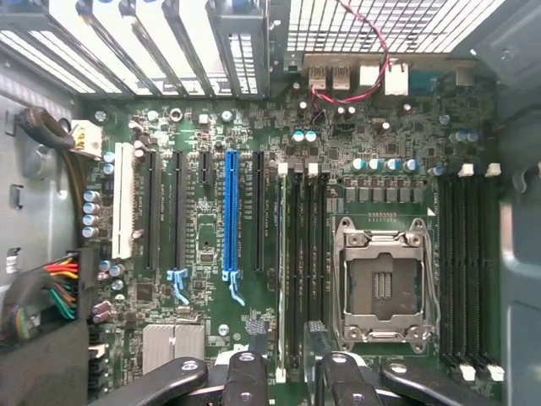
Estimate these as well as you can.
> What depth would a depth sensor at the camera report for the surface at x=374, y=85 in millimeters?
234 millimetres
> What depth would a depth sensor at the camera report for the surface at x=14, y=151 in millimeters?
198 millimetres
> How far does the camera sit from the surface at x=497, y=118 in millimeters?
257 millimetres
